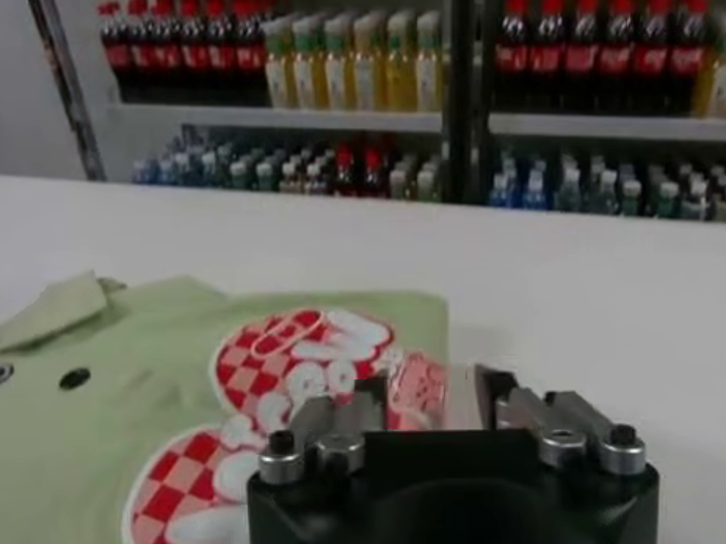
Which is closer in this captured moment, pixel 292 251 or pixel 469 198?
pixel 292 251

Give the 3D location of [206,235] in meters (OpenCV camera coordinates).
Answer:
(-0.145, -0.034, 0.503)

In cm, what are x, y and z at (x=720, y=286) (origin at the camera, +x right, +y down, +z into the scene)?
(27.9, 1.1, 37.3)

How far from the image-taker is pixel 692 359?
0.311 metres

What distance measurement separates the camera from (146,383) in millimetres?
327

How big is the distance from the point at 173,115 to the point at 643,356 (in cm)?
132.4

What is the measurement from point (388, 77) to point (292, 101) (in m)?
0.247

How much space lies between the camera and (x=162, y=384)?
0.324 meters

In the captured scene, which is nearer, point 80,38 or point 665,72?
point 665,72

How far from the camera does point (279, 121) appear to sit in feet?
4.277

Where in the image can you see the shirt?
[104,402]

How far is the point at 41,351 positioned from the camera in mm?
370

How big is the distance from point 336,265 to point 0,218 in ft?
1.218

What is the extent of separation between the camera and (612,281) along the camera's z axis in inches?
15.33

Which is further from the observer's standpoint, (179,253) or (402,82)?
(402,82)

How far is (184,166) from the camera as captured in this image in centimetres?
144.1

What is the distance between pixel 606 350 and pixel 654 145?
3.953 feet

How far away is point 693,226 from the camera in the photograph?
1.471ft
